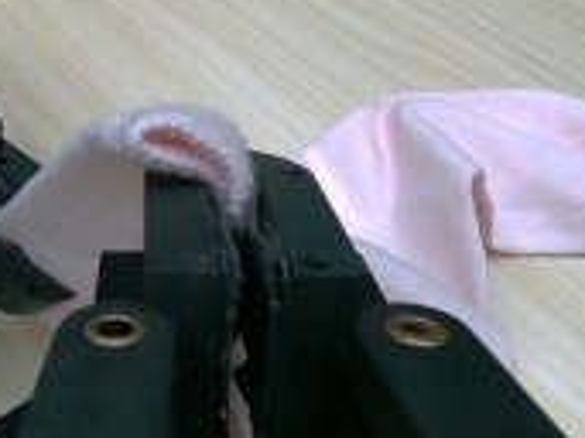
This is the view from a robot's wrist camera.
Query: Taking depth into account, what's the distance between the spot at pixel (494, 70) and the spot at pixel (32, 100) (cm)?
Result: 18.6 cm or so.
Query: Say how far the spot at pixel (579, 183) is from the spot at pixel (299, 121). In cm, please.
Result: approx 9.7 cm
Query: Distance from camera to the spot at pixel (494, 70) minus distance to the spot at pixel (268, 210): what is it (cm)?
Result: 22.2 cm farther.
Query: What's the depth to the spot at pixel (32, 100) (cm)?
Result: Its depth is about 28.9 cm.
